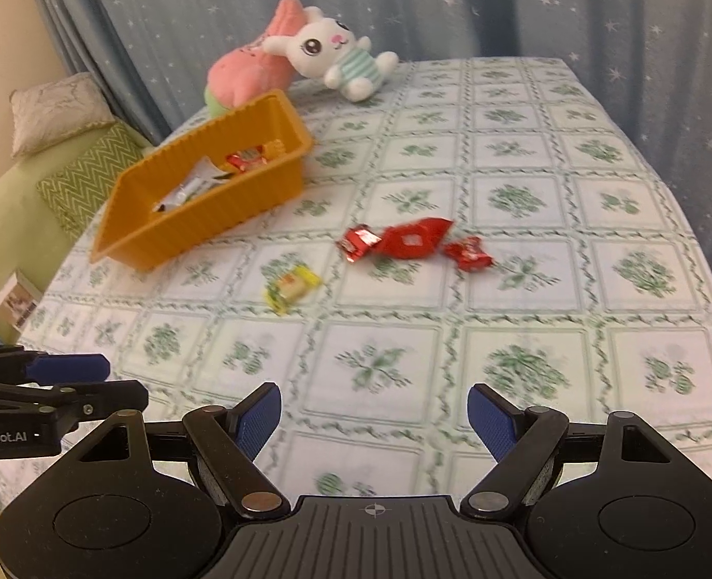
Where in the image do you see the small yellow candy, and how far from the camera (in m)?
[290, 288], 0.310 m

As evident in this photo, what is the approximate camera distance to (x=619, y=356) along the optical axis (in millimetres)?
205

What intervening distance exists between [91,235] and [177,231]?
0.283 m

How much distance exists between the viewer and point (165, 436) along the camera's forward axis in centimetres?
8.0

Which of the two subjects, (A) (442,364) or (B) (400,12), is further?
(B) (400,12)

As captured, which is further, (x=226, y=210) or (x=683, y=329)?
(x=226, y=210)

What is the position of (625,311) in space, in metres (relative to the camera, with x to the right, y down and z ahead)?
(0.188, 0.015, 0.224)

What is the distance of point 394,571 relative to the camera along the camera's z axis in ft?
0.137

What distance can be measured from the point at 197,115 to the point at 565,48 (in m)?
0.795

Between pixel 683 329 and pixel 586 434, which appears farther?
pixel 683 329

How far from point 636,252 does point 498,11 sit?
2.001 ft

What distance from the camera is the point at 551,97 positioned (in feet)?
1.438

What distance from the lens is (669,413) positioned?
0.553ft

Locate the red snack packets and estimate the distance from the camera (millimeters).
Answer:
[411,242], 298 millimeters

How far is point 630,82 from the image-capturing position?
550 millimetres

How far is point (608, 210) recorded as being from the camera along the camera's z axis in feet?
0.944

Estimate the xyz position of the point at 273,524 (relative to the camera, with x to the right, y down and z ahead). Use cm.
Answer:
(-1.3, 3.6, 5.1)

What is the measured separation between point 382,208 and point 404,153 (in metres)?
0.095

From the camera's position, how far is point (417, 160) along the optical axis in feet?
1.305
